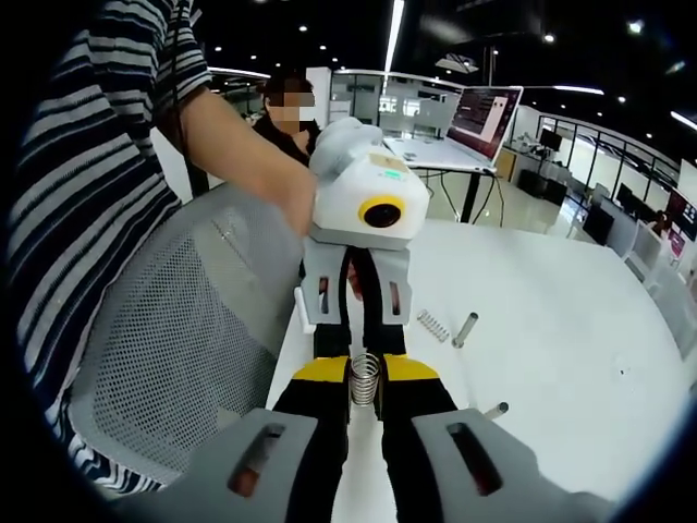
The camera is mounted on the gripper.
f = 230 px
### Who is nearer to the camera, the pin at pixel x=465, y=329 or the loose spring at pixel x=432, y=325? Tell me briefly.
Pretty sure it's the pin.

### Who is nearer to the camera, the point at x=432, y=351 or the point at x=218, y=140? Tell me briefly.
Pretty sure it's the point at x=218, y=140.

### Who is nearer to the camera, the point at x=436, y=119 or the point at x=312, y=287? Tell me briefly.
Pretty sure it's the point at x=312, y=287.

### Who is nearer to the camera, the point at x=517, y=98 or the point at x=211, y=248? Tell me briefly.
Pretty sure it's the point at x=211, y=248.

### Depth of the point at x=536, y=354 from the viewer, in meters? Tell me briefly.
Looks like 0.236 meters.

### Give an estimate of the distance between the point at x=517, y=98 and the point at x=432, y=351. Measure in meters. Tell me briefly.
The distance is about 0.594 meters.

